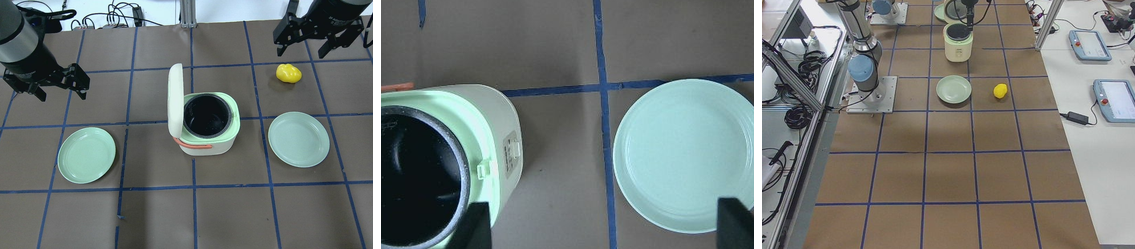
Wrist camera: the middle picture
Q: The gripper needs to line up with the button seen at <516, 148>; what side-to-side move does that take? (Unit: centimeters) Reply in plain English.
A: The left/right gap between the gripper fingers and the button seen at <516, 148> measures 8.0 centimeters left.
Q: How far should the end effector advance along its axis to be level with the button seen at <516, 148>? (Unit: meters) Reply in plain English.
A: Along the tool axis, the button seen at <516, 148> sits beyond the tool tip by 0.276 meters.
